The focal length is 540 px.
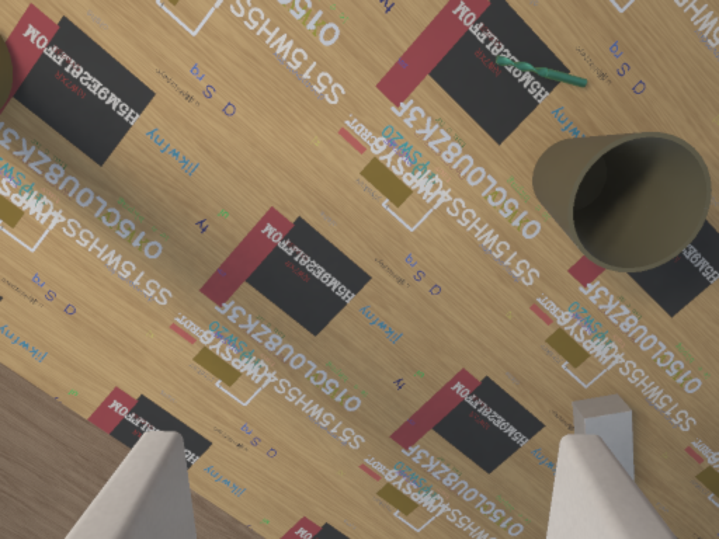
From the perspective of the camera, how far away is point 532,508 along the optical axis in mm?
548

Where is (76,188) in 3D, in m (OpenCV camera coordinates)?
(-0.229, -0.065, 0.437)

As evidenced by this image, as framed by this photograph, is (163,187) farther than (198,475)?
No

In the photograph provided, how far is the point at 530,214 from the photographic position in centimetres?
45.0

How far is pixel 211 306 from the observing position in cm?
47.2

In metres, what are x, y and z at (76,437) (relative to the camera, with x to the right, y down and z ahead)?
(-0.783, 0.464, 1.498)

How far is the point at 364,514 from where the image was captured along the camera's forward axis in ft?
1.794

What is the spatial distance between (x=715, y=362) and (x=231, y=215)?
45.6 cm

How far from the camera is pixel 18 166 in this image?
43.1cm

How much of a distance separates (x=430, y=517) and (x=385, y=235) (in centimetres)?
30.0

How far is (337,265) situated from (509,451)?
0.824 feet

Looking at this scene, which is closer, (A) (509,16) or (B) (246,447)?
(A) (509,16)

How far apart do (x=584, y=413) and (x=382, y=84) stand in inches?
13.27

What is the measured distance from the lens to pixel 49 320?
47.4 centimetres

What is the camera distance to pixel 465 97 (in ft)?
1.377

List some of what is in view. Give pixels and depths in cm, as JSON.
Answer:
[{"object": "cup", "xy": [625, 197], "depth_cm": 41.1}]

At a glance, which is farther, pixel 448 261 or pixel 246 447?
pixel 246 447

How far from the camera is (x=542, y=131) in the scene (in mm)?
429
